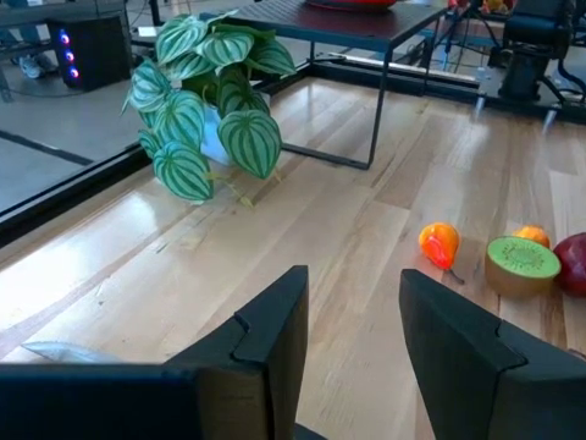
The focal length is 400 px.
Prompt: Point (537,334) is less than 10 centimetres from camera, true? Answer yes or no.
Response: no

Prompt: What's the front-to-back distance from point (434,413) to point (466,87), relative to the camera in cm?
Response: 59.7 centimetres

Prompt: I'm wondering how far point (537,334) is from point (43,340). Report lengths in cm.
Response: 31.9 centimetres

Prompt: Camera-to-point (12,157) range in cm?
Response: 230.2 centimetres

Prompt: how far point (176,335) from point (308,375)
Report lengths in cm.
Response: 8.8 centimetres

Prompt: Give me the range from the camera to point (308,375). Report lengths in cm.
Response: 23.1 centimetres

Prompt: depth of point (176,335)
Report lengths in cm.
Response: 25.5 centimetres

